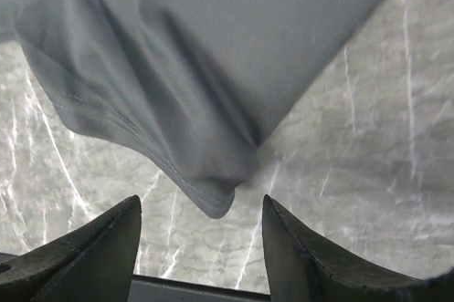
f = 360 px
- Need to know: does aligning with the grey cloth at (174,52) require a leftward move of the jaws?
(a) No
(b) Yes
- b
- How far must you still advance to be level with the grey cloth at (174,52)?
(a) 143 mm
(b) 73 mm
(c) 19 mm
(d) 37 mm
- b
